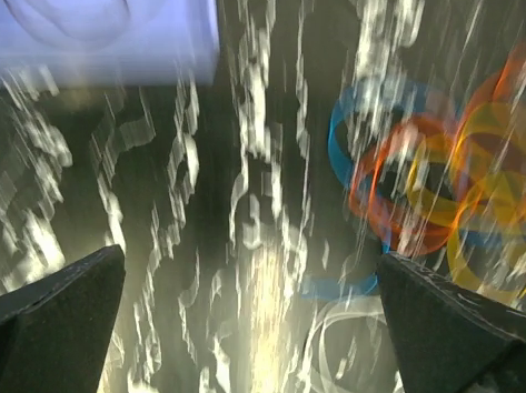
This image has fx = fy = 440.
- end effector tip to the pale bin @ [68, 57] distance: 214mm.
